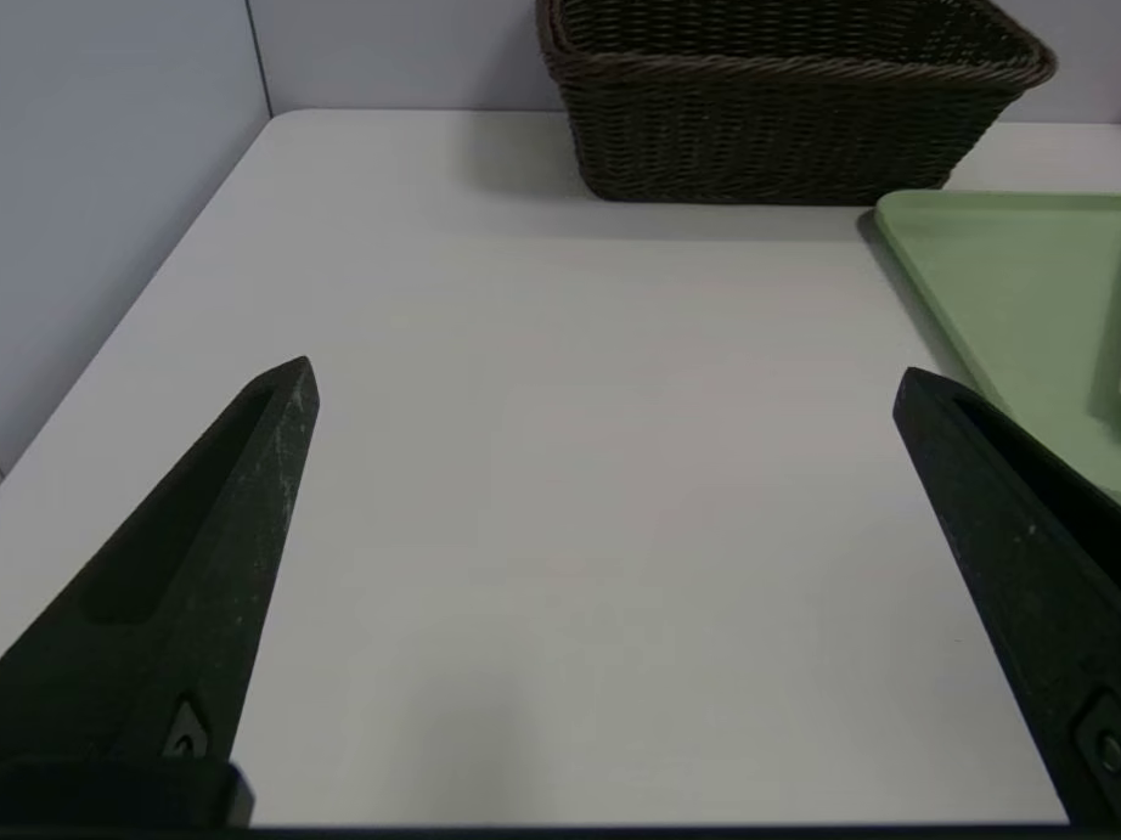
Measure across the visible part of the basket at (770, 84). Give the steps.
Real size: about 26.0 cm
Edge pixels: (555, 81), (1023, 91)
Size in pixels = sqrt((1023 - 555)^2 + (91 - 81)^2) = 468 px
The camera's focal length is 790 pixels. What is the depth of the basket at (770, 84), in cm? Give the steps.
Distance = focal length * real size / size in pixels = 790 * 26.0 / 468 = 43.9 cm
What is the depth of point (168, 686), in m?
0.072
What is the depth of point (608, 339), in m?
0.398
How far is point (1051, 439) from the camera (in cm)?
34.1
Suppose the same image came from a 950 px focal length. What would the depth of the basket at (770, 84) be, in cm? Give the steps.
Distance = focal length * real size / size in pixels = 950 * 26.0 / 468 = 52.8 cm
